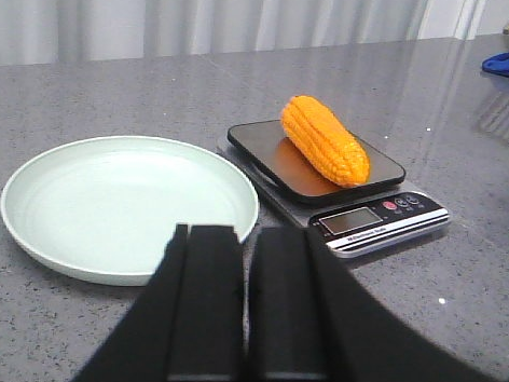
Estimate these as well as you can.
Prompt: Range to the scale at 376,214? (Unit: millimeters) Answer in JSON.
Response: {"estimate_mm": 455}

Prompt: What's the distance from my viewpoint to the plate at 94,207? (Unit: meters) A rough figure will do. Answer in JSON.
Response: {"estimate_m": 0.44}

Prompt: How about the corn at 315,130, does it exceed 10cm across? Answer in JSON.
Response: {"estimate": false}

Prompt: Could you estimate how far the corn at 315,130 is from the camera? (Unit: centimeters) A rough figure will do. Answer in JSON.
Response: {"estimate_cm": 49}

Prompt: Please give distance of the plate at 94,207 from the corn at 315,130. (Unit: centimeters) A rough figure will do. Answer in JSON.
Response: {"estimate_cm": 21}

